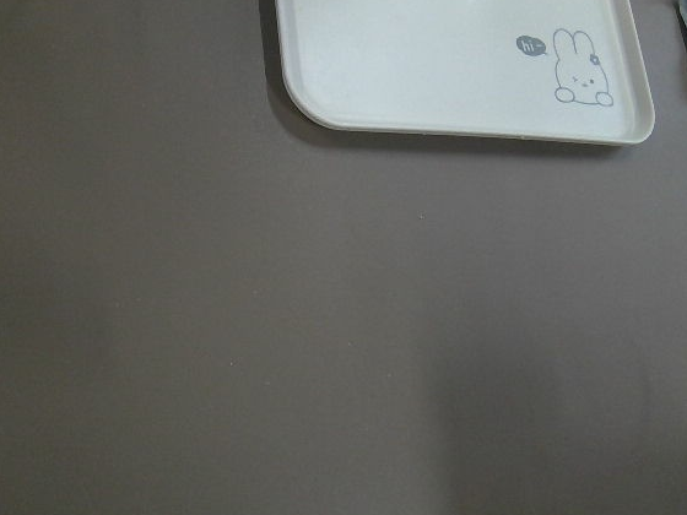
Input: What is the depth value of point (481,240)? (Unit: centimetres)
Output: 37.7cm
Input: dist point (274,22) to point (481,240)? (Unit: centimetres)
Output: 19.0cm
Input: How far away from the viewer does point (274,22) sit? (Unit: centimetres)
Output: 34.7cm
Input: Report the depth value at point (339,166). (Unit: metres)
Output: 0.344m
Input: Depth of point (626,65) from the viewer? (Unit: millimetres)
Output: 470mm
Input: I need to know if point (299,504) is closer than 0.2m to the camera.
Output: no
